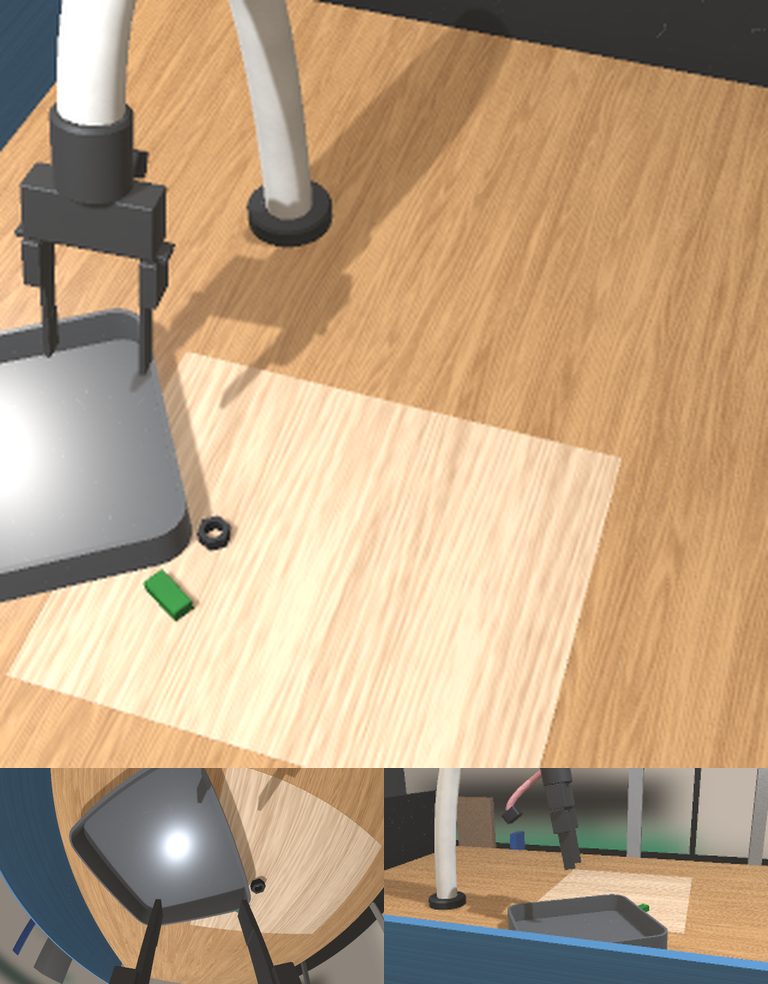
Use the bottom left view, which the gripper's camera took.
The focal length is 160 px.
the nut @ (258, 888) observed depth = 11.5 in.
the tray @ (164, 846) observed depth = 10.1 in.
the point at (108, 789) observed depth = 7.8 in.
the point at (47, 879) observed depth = 11.7 in.
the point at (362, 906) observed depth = 12.2 in.
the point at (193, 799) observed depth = 7.9 in.
